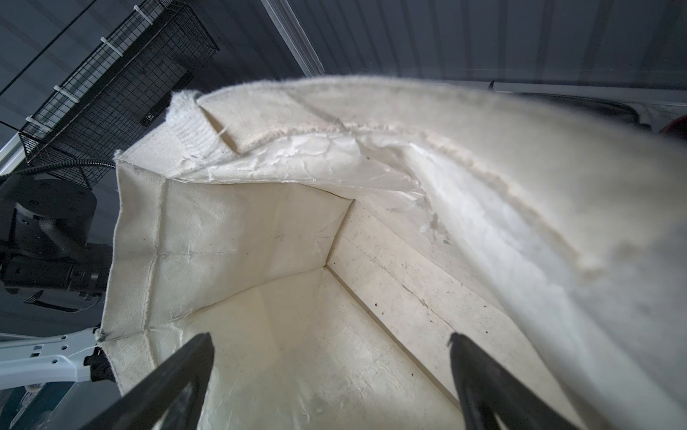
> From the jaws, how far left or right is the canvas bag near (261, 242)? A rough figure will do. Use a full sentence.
The lateral shift required before the jaws line up with the canvas bag near (261, 242) is 87 millimetres left.
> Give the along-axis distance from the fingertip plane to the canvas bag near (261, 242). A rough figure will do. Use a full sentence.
The approach-axis offset between the TCP and the canvas bag near (261, 242) is 173 millimetres.
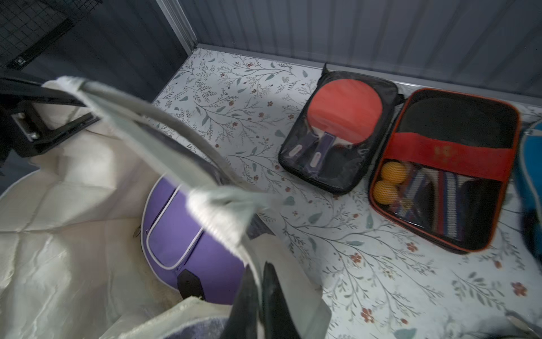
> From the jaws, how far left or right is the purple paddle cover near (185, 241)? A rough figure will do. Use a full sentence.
The lateral shift required before the jaws line up with the purple paddle cover near (185, 241) is 105 millimetres left.
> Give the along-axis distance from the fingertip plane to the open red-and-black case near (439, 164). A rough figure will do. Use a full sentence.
The approach-axis offset between the TCP and the open red-and-black case near (439, 164) is 231 millimetres.
